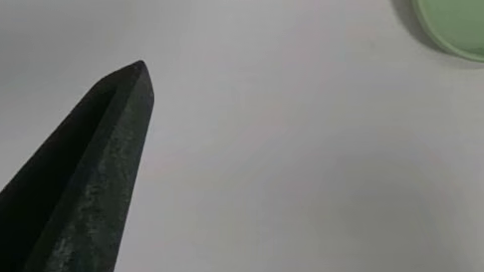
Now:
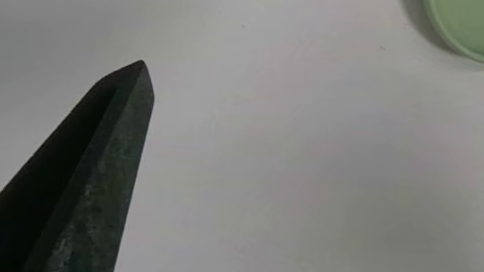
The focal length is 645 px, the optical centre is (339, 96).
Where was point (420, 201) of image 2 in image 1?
[409, 196]
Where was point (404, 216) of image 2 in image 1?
[394, 210]
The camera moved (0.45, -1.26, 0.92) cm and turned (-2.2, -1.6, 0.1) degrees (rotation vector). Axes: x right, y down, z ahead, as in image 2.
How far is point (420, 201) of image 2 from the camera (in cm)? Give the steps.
Same point in image 1: (409, 196)
Lens distortion: small
Without the rotation = (409, 196) rotated by (2.2, 1.6, -0.1) degrees = (427, 171)
Disparity in y = 171 - 201 = -30 px
Pixels from centre = 171 - 96 = 75 px
Depth = (focal length × move down - pixels from centre × move ahead) / disparity = (645 × (-1.26) - 75 × 0.92) / (-30) = (-812.7 - 69) / (-30) = -881.7 / (-30) = 29.4 cm
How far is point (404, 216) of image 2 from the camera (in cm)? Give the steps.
Same point in image 1: (394, 210)
Lens distortion: small
Without the rotation = (394, 210) rotated by (2.2, 1.6, -0.1) degrees = (412, 185)
Disparity in y = 185 - 216 = -31 px
Pixels from centre = 185 - 96 = 89 px
Depth = (focal length × move down - pixels from centre × move ahead) / disparity = (645 × (-1.26) - 89 × 0.92) / (-31) = (-812.7 - 81.88) / (-31) = -894.58 / (-31) = 28.9 cm
